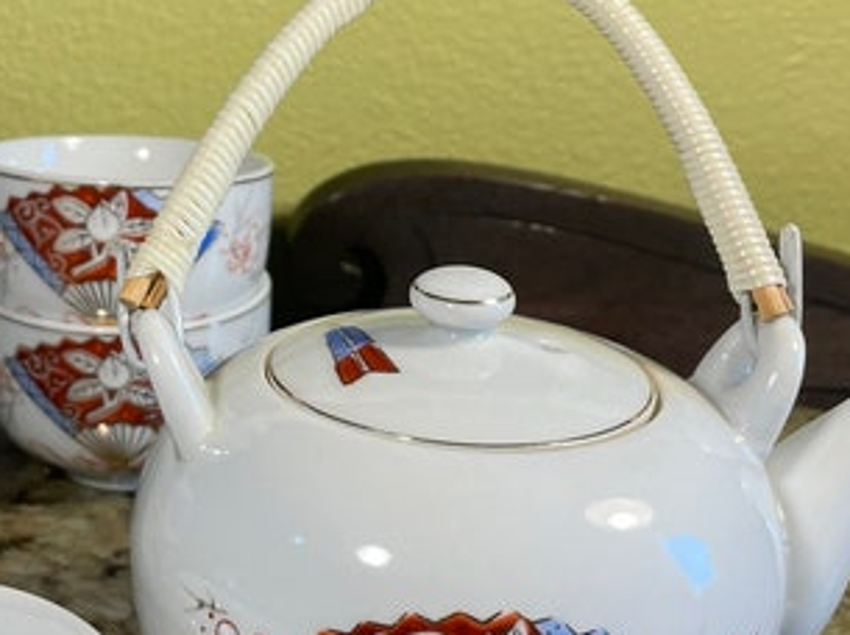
Prompt: Where along the depth axis is the teapot lid, counting from the camera?
Response: 41.2 cm

Prompt: Depth to the teapot, please.
Response: 38.0 cm

Prompt: Distance of the surface at (59, 483) from the lens?
Response: 58.5 cm

Prompt: Check whether the distance from the camera to the surface at (469, 363) is below 85 cm. Reply YES or NO.
Response: YES

Prompt: depth of the surface at (316, 516)
Response: 38.7 cm

Prompt: I'd like to know the distance between the teapot located at (489, 519) and the surface at (316, 516).
Response: 3.1 cm

Prompt: Depth estimate for the surface at (564, 524), please.
Response: 38.0 cm

